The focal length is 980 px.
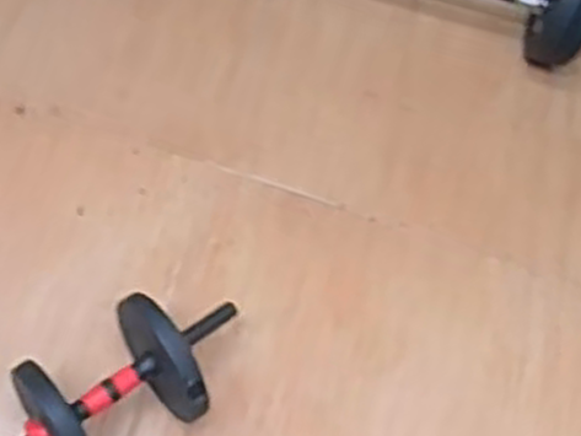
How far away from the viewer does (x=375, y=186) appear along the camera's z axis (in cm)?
151.8

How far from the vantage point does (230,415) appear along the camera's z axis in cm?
134.2

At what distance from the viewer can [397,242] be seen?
1486 millimetres

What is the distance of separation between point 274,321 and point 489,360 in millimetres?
307

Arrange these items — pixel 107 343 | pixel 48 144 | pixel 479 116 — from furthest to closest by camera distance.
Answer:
pixel 479 116, pixel 48 144, pixel 107 343

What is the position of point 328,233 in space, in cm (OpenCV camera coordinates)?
(5.3, 2.2, 146.9)

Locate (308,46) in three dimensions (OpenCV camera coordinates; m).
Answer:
(0.031, -0.286, 1.623)

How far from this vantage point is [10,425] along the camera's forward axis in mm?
1261

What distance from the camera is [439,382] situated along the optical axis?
1417mm

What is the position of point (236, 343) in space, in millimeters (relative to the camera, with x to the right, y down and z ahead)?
(-77, 172, 1380)

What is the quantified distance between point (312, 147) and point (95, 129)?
1.109ft

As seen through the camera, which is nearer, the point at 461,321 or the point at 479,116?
the point at 461,321

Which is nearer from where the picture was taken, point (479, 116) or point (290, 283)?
point (290, 283)

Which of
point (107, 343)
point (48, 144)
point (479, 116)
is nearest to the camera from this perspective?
point (107, 343)

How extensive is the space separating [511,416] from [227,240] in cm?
45.3

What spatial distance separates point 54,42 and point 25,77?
80 millimetres

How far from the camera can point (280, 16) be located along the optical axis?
162.9 centimetres

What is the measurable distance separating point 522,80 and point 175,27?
0.58 meters

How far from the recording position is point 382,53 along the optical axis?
1.65 meters

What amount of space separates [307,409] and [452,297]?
0.898 feet

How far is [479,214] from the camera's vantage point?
1535mm

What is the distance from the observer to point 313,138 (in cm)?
153.7
